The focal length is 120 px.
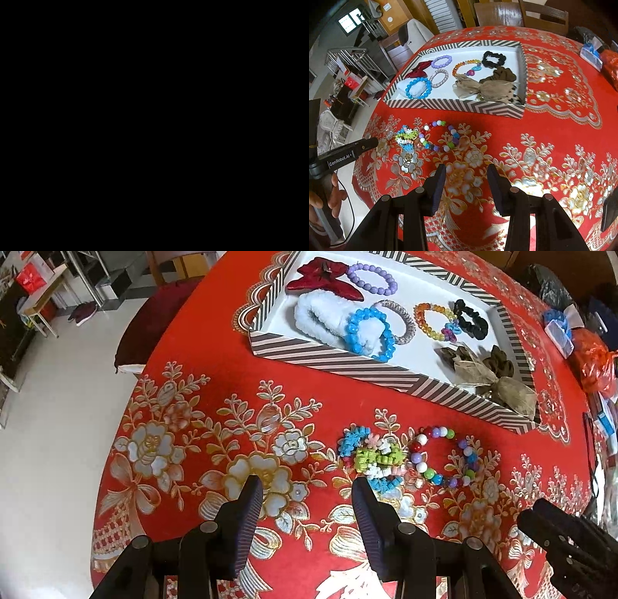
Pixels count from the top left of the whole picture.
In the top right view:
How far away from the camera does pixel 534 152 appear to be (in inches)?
5.90

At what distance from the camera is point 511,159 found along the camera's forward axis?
6.14 inches

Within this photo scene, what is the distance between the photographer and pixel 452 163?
0.176 meters

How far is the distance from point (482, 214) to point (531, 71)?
0.289m

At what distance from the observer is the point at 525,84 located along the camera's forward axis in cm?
15.7

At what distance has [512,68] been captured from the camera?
21.8 centimetres

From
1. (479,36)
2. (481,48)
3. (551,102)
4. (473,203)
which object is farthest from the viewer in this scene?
(479,36)

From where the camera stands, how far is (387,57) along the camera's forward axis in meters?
0.703

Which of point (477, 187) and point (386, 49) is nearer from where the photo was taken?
point (477, 187)

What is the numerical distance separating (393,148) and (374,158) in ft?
0.259

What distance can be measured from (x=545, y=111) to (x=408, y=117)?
10.85 inches

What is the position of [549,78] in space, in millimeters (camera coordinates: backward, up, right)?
(-188, 129, 187)

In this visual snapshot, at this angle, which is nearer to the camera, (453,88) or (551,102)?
(551,102)

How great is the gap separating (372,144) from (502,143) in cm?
21.2

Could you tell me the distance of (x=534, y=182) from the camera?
0.135 m

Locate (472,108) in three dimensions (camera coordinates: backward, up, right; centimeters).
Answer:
(-18.6, 4.5, 1.3)

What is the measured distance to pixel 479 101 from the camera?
16.0 cm
